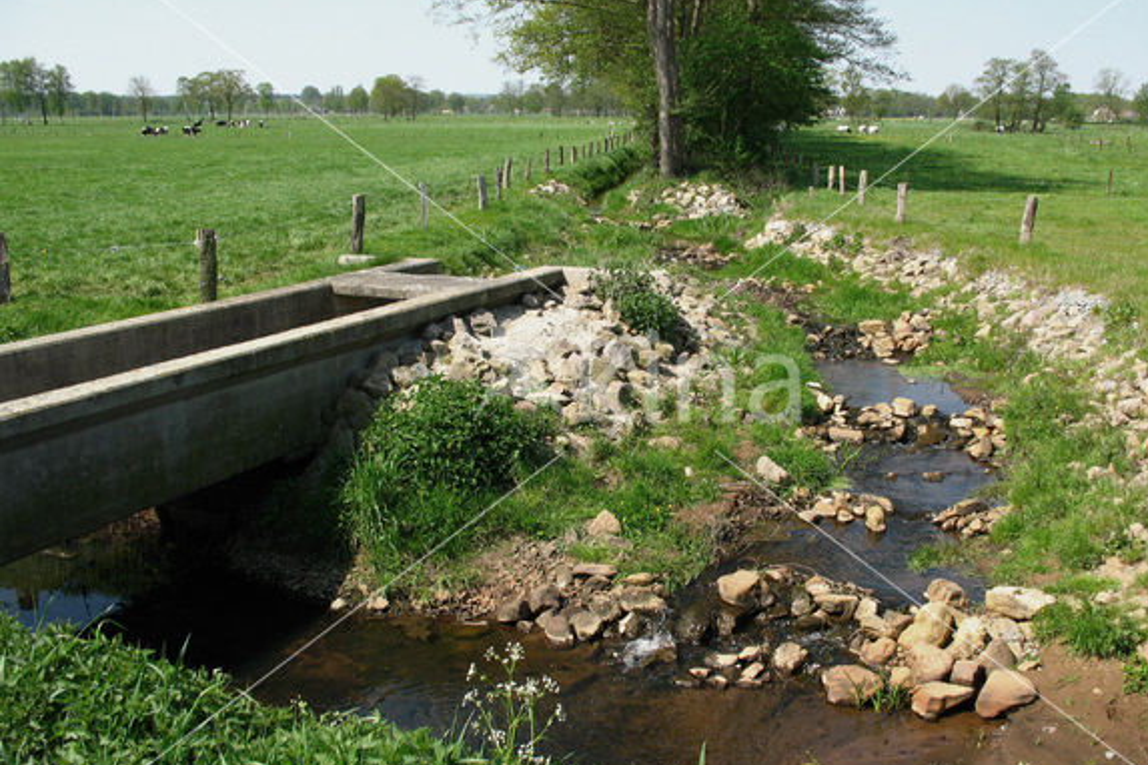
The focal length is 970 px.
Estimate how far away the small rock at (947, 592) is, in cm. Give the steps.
Endpoints: (925, 588), (966, 596)
Physical size ≈ 38.2 cm
Size in the image = √((966 − 925)² + (596 − 588)²) = 42 px
Distance from the camera = focal length × physical size / size in the image = 970 × 38.2 / 42 = 882.2 cm
